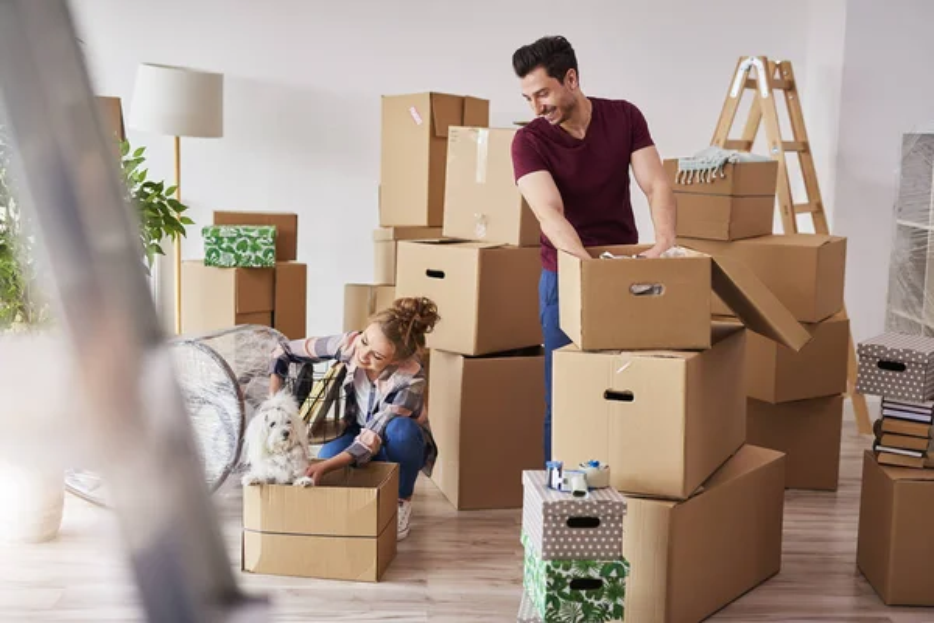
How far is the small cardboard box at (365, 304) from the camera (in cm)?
452.0
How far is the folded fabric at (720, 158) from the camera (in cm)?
349.4
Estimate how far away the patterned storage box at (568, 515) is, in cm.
227.7
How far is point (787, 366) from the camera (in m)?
3.475
